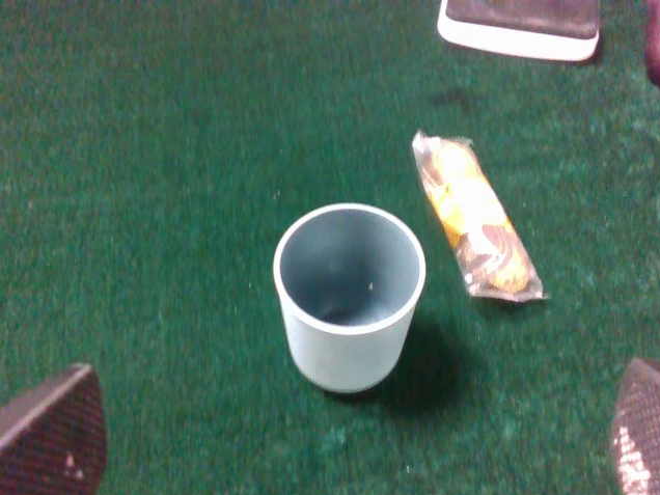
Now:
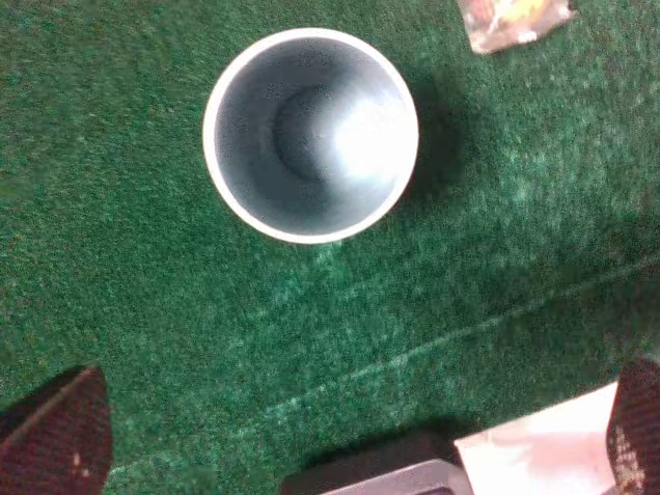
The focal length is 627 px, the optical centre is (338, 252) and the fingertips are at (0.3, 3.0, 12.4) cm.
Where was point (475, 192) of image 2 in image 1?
[468, 420]
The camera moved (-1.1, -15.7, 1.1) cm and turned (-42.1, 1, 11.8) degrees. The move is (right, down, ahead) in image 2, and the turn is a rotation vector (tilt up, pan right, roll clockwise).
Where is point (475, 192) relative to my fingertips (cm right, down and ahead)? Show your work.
In image 1: (468, 420)
Lens distortion: small
Without the rotation = (468, 420) rotated by (42.1, -1, -11.8) degrees = (451, -99)
Shift in y = -99 - 192 = -291 px
Pixels from centre = -99 - 252 = -351 px
Depth = (focal length * move down - pixels from centre * move ahead) / shift = (627 * (-15.7) - (-351) * 1.1) / (-291) = (-9843.9 - (-386.1)) / (-291) = -9457.8 / (-291) = 32.5 cm
Right of the camera = (x - centre x) * depth / focal length = (475 - 338) * 32.5 / 627 = 7.1 cm
Down from the camera = (y - centre y) * depth / focal length = (192 - 252) * 32.5 / 627 = -3.1 cm
Offset = (right, down, depth) - fingertips = (7.1, -3.1, 32.5) - (0.3, 3.0, 12.4) = (6.8, -6.1, 20.1) cm
Between the fingers? no
